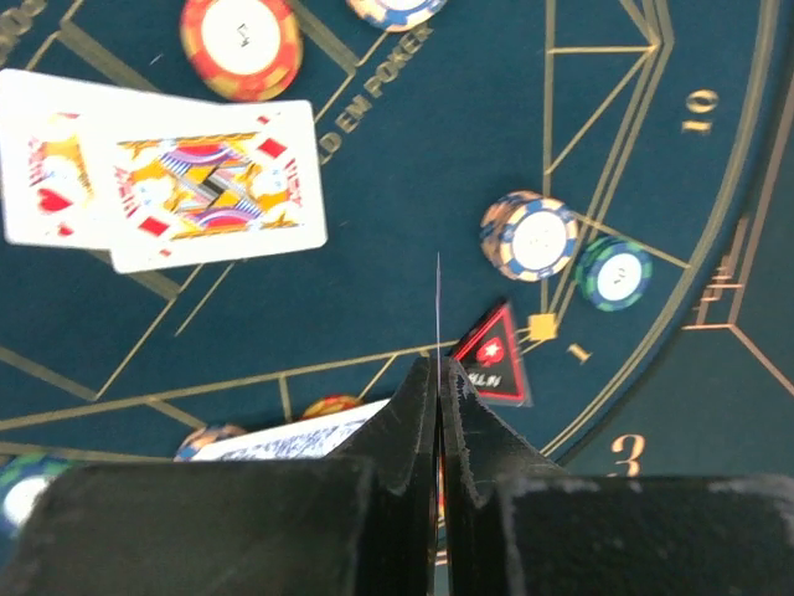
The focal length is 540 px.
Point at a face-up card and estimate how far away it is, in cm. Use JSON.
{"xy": [212, 176], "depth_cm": 22.5}
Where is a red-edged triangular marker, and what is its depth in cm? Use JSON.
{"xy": [486, 353], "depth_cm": 29.1}
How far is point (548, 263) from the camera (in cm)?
26.5
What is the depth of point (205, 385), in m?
0.254
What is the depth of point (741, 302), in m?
0.354
